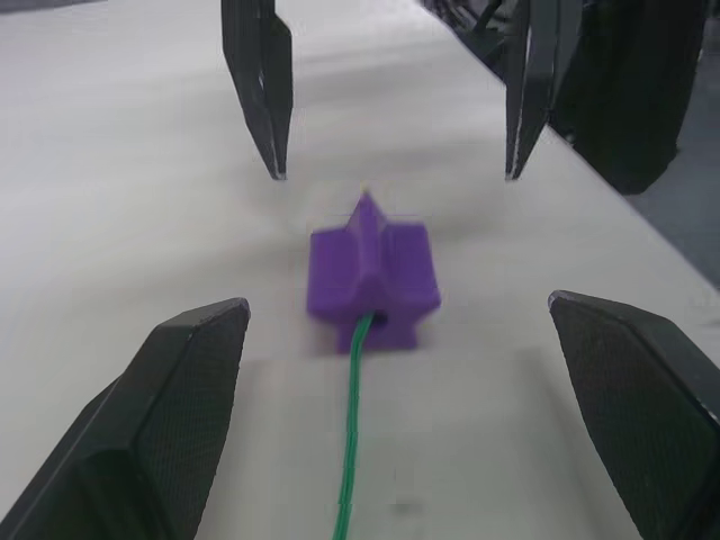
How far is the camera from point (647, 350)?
68 millimetres

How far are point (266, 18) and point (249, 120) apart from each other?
30 mm

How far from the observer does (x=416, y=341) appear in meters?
0.133

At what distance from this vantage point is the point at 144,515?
60mm

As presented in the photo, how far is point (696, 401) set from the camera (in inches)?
2.32

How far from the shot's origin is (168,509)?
6.3 cm

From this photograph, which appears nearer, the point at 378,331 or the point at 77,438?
the point at 77,438

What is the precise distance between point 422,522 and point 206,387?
58mm

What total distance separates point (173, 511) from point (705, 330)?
0.462 feet

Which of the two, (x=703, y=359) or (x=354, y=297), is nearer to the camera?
(x=703, y=359)

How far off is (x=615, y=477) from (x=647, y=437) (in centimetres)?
1.3

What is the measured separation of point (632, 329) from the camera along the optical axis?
2.84 inches

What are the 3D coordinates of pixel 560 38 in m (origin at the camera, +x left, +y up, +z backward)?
(-0.050, 0.058, -0.110)

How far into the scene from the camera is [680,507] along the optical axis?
2.44 inches

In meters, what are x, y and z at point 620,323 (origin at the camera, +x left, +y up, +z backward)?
(-0.044, -0.009, -0.075)

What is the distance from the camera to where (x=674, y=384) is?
6.2cm

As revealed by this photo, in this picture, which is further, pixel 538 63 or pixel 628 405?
pixel 538 63

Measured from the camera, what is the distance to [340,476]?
104mm

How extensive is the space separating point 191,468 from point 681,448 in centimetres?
7.2

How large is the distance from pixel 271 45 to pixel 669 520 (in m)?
0.146

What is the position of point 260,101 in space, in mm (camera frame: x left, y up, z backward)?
(30, 51, -134)
